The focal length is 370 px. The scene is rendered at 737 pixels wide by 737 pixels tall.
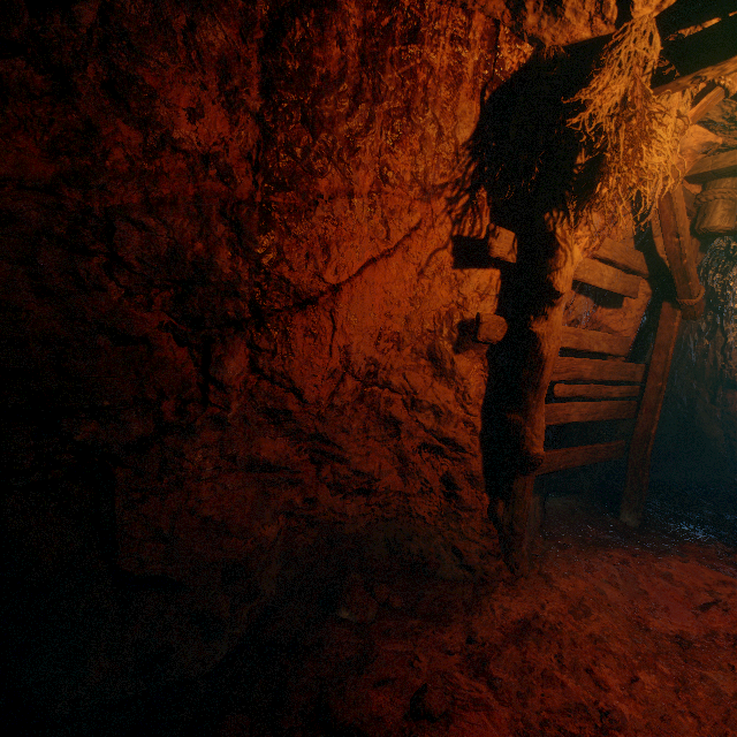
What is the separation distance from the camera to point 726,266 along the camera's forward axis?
6.05 m

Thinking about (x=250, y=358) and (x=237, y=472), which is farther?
(x=237, y=472)

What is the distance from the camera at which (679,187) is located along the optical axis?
364cm

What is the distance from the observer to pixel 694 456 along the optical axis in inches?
259

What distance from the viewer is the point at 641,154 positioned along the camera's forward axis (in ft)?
8.50

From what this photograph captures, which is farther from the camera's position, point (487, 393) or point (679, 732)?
point (487, 393)

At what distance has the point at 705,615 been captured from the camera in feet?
10.4

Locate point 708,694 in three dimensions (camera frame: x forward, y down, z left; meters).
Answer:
(2.42, 2.14, -2.23)

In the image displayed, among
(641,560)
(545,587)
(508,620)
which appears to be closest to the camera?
(508,620)

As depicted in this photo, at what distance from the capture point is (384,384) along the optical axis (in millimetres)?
3111

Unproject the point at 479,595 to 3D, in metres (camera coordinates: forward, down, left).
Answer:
(3.05, 1.88, -0.92)

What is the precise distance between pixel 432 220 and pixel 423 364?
47.4 inches

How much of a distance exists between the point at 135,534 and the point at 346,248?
222 cm

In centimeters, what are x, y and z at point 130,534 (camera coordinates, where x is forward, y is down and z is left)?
(214, 97, 138)

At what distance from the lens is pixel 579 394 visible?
409 centimetres

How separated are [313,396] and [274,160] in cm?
155

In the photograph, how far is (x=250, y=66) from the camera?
2.14 m

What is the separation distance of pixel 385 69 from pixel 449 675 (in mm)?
4049

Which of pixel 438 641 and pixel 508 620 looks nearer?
pixel 438 641

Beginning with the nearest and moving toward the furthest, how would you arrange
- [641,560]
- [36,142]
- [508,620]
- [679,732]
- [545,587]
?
[36,142]
[679,732]
[508,620]
[545,587]
[641,560]

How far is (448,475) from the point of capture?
3.36 meters

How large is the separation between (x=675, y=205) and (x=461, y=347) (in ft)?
8.88

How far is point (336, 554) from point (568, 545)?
270 centimetres
